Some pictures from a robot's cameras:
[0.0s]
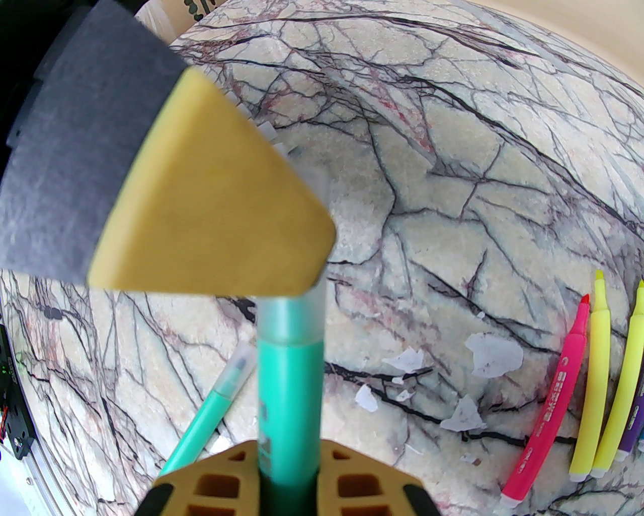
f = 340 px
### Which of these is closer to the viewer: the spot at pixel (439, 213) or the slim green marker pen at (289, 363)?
slim green marker pen at (289, 363)

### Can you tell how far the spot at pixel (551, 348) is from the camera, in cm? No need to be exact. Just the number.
14

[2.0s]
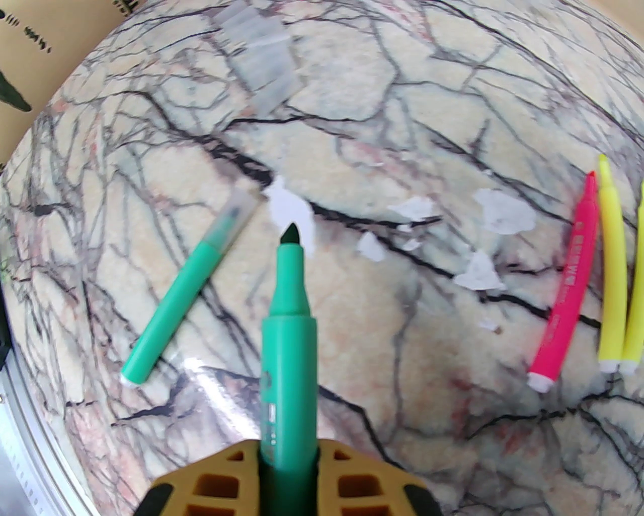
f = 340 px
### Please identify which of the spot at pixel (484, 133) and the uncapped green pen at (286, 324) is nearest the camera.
uncapped green pen at (286, 324)

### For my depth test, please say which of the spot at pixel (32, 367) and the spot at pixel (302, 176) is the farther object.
spot at pixel (32, 367)

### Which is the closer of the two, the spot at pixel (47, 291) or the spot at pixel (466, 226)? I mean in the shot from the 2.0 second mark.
spot at pixel (466, 226)

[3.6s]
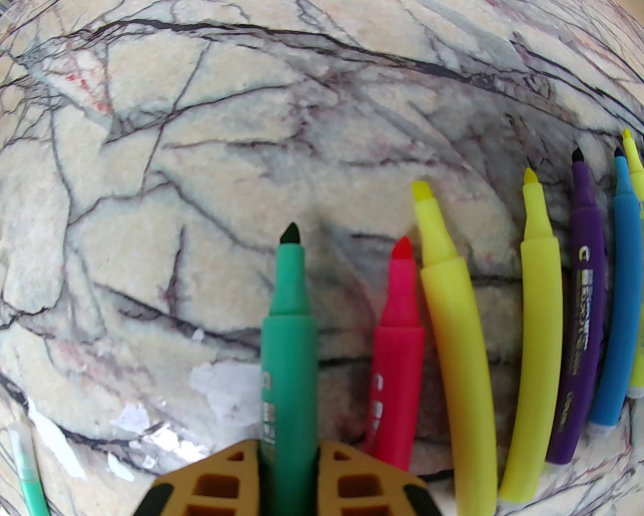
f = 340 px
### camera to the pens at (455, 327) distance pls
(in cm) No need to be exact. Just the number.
9

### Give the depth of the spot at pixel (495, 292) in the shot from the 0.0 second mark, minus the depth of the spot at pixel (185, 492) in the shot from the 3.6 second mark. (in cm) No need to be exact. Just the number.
10

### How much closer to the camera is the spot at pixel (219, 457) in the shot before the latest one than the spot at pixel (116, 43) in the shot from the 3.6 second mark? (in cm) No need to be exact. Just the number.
7

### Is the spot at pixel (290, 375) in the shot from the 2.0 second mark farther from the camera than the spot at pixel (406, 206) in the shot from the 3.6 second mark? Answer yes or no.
no

